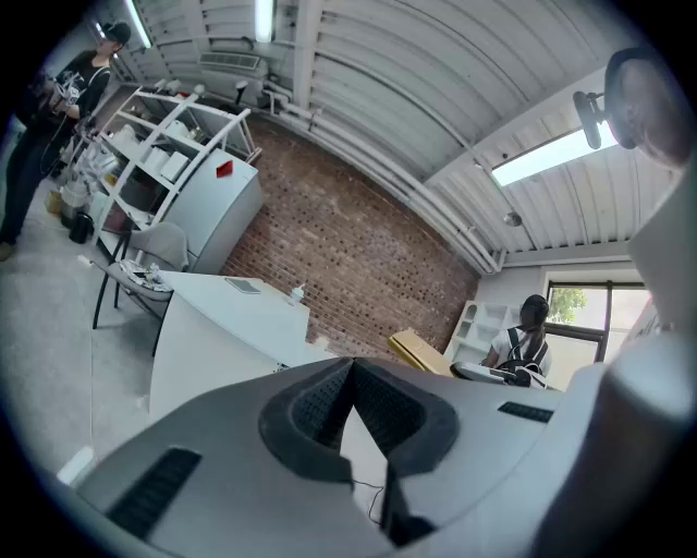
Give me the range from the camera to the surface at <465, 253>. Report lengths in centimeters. 242.6 cm
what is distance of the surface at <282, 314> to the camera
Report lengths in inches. 38.4 in
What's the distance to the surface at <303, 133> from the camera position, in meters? 1.801 m
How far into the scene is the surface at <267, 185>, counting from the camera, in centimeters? 173.7 cm
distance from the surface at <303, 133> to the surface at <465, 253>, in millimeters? 3089 mm
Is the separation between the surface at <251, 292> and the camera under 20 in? No
